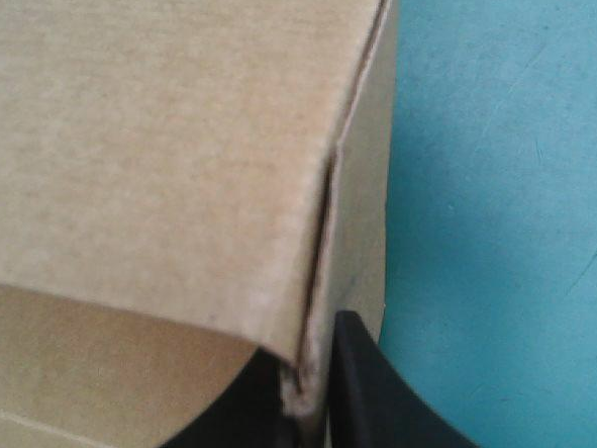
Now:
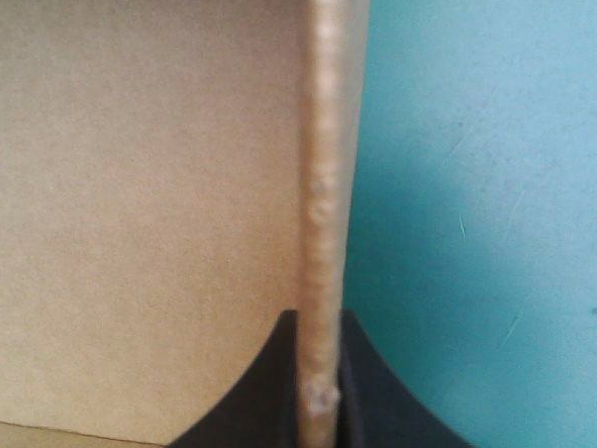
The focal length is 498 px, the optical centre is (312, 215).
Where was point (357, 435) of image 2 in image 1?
on the gripper
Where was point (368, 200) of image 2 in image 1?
[433, 104]
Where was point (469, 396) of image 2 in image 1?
[539, 332]
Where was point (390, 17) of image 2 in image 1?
out of view
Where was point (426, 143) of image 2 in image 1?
[513, 32]
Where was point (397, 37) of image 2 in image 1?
out of view
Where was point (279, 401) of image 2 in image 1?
on the gripper
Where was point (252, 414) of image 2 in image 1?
on the gripper
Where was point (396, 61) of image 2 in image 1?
out of view
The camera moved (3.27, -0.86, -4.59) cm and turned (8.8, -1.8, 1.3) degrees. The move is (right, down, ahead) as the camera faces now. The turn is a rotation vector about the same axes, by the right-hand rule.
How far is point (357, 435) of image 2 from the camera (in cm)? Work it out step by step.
In image 1: it moves with the camera, so can't triangulate
Depth by eye ≈ 7.1 cm
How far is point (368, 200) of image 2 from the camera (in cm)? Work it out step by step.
In image 1: (433, 104)
Lens distortion: small
Without the rotation = (433, 104) rotated by (-8.8, 1.8, -1.3) degrees = (445, 179)
Disparity in x = 445 - 368 = 77 px
Pixels from centre = 445 - 312 = 133 px
Depth = (focal length · move right - pixels from centre · move ahead) / disparity = (498 · 3.27 - 133 · (-4.59)) / 77 = (1628.46 - (-610.47)) / 77 = 2238.93 / 77 = 29.1 cm
